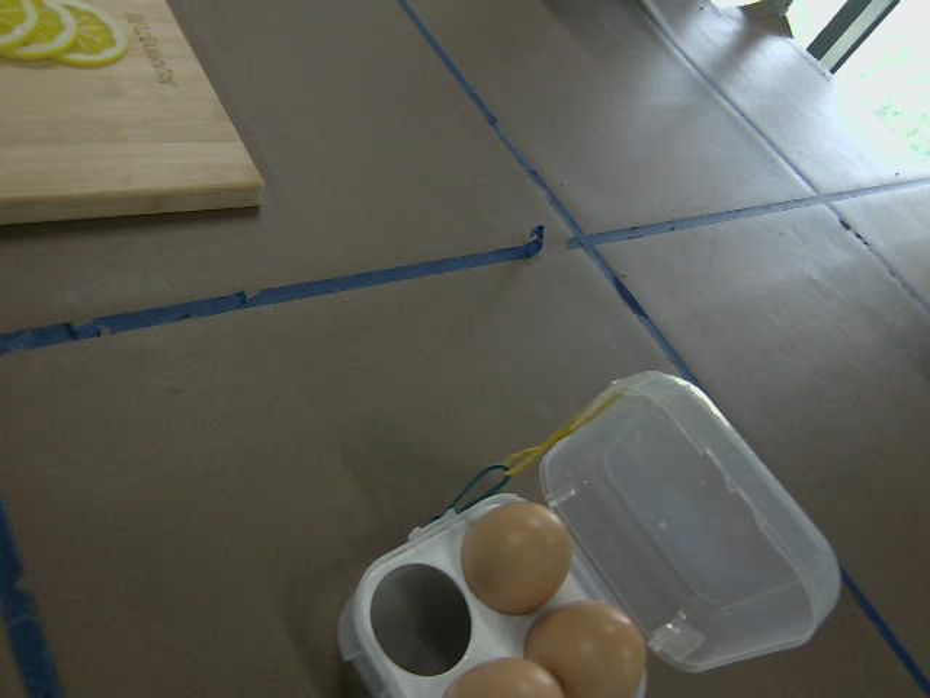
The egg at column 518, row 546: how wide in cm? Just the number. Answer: 4.5
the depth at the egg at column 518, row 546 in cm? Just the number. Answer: 26.8
